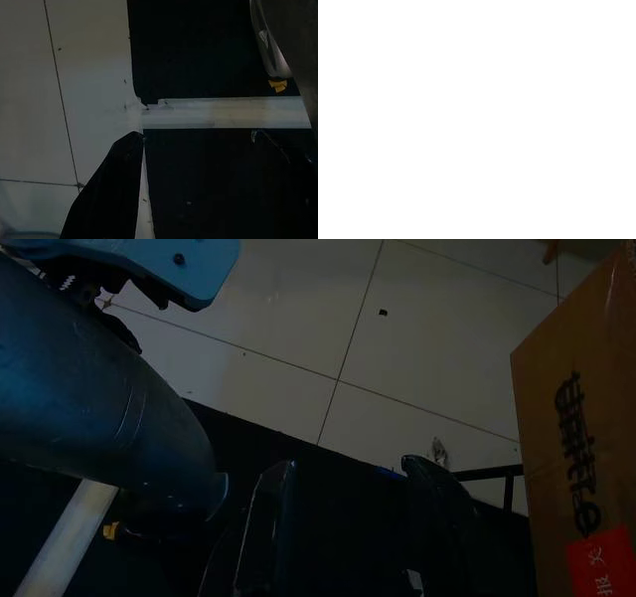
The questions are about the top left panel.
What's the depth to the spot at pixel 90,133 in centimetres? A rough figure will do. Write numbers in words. Sixty-three centimetres.
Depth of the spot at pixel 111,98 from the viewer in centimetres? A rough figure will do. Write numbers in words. Fifty-nine centimetres.
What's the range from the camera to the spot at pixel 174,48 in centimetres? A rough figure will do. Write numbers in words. Fifty-one centimetres.
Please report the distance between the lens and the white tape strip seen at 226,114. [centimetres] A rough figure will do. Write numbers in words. Fifty-three centimetres.
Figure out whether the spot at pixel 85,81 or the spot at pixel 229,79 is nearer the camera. The spot at pixel 229,79.
